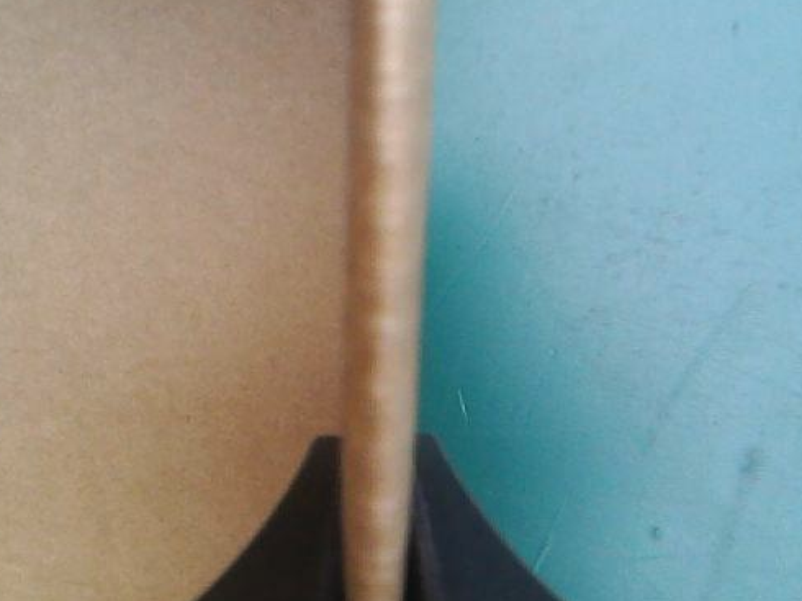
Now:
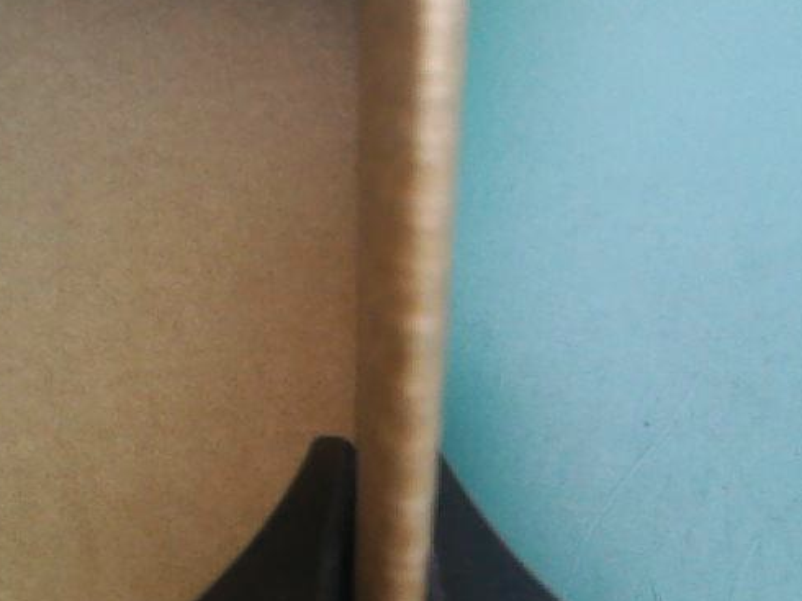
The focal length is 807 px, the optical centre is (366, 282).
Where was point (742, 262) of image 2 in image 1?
[548, 81]
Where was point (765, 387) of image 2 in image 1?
[563, 207]
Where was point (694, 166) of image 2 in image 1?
out of view
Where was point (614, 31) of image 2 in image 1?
out of view
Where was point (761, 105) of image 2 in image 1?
out of view
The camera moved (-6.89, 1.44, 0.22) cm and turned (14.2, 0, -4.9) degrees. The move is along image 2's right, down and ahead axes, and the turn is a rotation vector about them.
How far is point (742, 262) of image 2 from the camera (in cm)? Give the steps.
Same point in image 1: (548, 81)
Lens distortion: small
With the camera's turn undone = (548, 81) rotated by (-14.2, 0, 4.9) degrees = (551, 300)
Shift in x = 551 - 742 = -191 px
Pixels from centre = 551 - 366 = 185 px
Depth = (focal length * move right - pixels from centre * move ahead) / shift = (807 * (-6.89) - 185 * 0.22) / (-191) = (-5560.23 - 40.7) / (-191) = -5600.93 / (-191) = 29.3 cm
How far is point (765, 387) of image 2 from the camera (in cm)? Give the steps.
Same point in image 1: (563, 207)
Lens distortion: small
With the camera's turn undone = (563, 207) rotated by (-14.2, 0, 4.9) degrees = (562, 425)
Shift in x = 562 - 765 = -203 px
Pixels from centre = 562 - 366 = 196 px
Depth = (focal length * move right - pixels from centre * move ahead) / shift = (807 * (-6.89) - 196 * 0.22) / (-203) = (-5560.23 - 43.12) / (-203) = -5603.35 / (-203) = 27.6 cm
